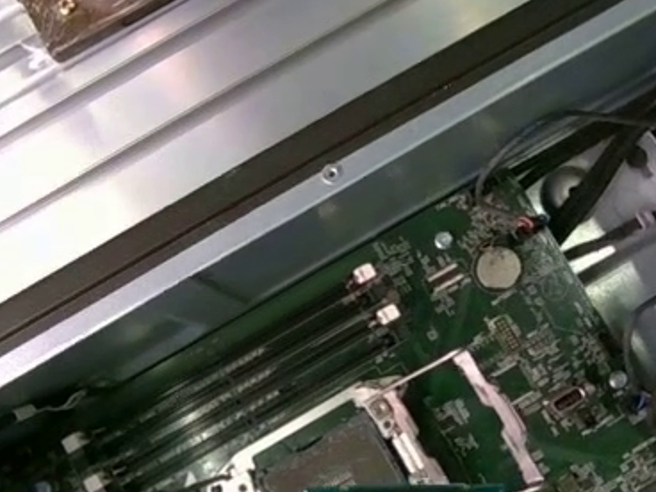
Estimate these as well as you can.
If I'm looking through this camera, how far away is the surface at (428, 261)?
324 millimetres.
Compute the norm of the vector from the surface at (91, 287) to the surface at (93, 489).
159 millimetres.
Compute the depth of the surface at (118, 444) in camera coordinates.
317 millimetres.
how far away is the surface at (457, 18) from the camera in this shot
367 millimetres.
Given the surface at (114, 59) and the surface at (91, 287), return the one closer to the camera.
The surface at (91, 287).
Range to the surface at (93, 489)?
300 millimetres.
